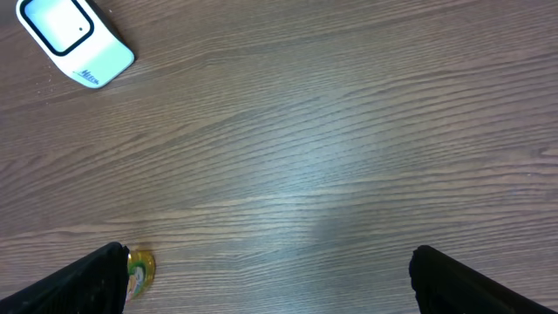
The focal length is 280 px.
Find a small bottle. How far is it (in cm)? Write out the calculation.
Pixel: (140, 257)
Opposite edges: (140, 294), (141, 251)
Apparent size = √((141 − 140)² + (294 − 251)²) = 43 px
Actual size ≈ 5.4 cm
Distance from the camera = focal length × actual size ÷ apparent size = 280 × 5.4 ÷ 43 = 35.2 cm
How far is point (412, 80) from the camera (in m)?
0.368
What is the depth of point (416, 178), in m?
0.352
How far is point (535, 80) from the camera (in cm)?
34.3
